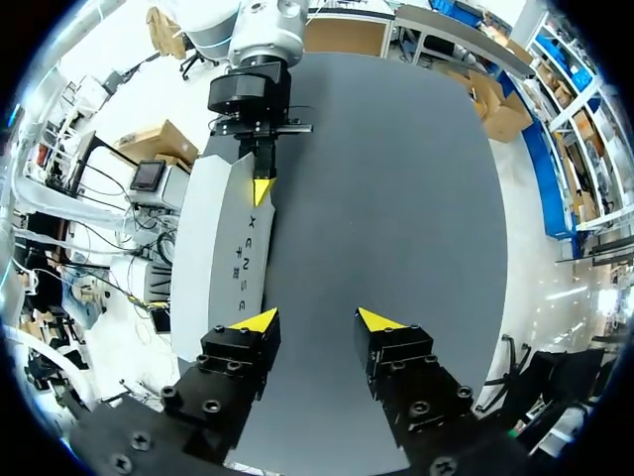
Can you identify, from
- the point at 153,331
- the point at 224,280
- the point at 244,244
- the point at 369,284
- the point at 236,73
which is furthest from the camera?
the point at 153,331

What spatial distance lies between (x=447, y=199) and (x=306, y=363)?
401mm

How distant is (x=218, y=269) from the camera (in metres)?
0.189

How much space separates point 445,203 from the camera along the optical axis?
350mm

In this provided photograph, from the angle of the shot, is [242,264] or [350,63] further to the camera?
[350,63]

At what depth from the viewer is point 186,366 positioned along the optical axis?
0.314 meters

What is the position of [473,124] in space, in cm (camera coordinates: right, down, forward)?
(41.4, -30.8, 38.4)

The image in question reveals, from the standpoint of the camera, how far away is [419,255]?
336 mm

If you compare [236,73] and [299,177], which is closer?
[236,73]

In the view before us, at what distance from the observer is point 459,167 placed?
0.363m

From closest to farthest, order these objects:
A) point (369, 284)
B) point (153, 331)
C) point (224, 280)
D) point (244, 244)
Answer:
point (224, 280)
point (244, 244)
point (369, 284)
point (153, 331)

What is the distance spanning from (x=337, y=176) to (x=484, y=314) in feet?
1.359

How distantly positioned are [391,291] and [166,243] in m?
1.254

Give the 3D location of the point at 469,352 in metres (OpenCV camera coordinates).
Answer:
(0.305, 0.232, 0.296)

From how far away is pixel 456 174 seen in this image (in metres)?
0.360

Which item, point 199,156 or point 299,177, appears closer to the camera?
point 299,177

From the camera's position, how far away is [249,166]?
0.222 meters

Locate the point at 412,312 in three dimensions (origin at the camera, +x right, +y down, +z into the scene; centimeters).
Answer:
(16.1, 12.8, 31.9)

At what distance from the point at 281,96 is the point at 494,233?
47.2 centimetres

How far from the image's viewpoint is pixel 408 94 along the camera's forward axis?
0.400 meters

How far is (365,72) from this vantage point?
1.365ft

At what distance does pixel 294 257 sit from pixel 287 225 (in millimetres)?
55

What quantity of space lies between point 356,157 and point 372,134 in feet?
0.235
